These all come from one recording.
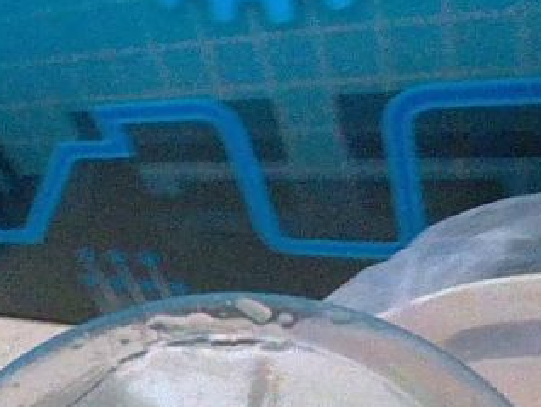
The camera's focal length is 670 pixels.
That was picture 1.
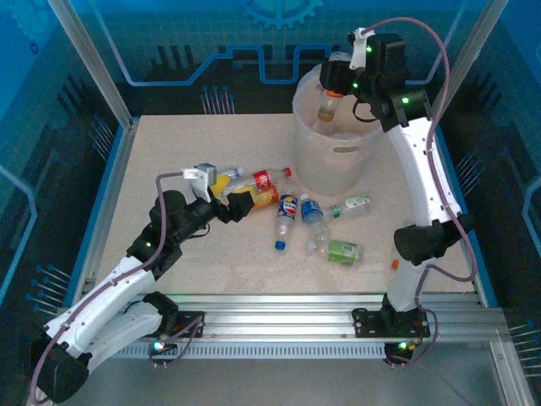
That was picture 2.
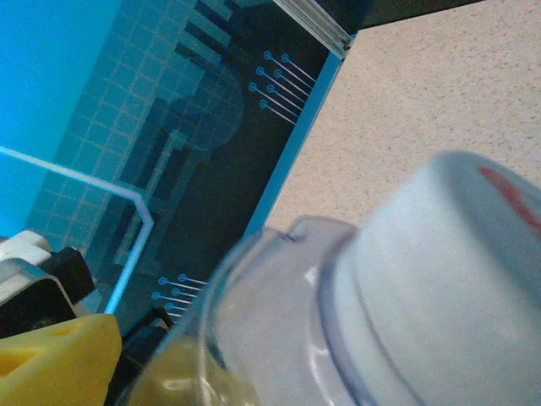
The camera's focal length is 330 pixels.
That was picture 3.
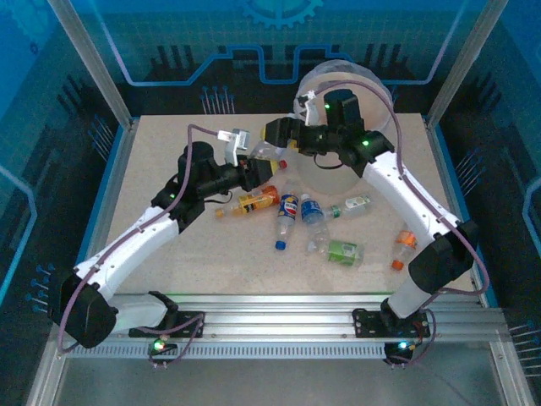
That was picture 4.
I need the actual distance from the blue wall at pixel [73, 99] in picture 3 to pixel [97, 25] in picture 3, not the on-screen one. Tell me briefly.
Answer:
About 12.9cm apart.
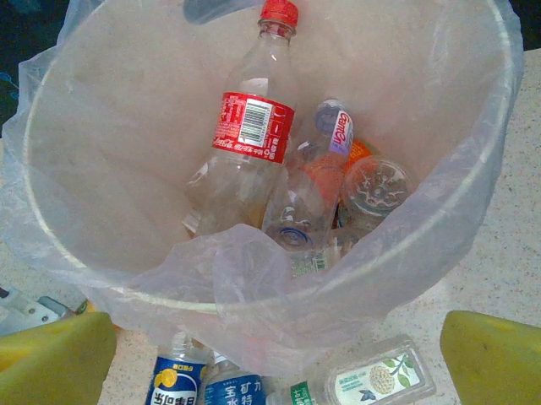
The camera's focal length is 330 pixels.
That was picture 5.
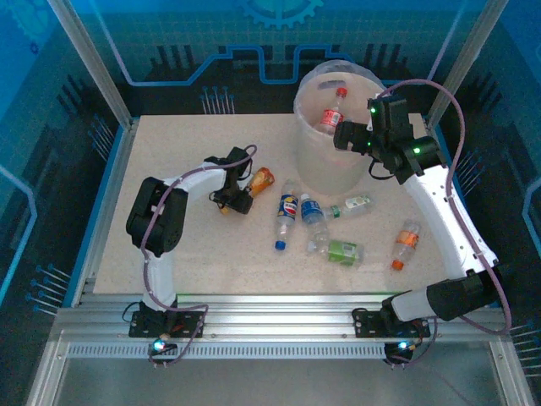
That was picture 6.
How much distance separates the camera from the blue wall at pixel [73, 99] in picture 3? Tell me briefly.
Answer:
About 55.7cm from the camera.
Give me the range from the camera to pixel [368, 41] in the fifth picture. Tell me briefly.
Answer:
Somewhere near 26.0cm.
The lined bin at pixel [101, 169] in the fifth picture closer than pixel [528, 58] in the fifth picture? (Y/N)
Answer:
Y
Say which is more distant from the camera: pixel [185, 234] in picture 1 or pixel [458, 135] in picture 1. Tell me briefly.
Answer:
Farther: pixel [185, 234] in picture 1
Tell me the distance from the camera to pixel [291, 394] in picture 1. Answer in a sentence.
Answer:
The depth is 8.6cm.
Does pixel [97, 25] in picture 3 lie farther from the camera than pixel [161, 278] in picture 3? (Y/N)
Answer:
N
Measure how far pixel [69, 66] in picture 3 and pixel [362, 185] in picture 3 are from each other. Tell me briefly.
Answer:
Around 52.2cm.
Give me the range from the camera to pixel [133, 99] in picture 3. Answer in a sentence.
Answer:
Pixel [133, 99] in picture 3 sits about 60.1cm away.
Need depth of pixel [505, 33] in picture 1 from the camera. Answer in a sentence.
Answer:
I'd say 37.8cm.
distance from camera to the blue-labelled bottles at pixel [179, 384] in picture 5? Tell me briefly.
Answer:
About 34.5cm.
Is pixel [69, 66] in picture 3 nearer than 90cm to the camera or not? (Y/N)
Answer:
Y
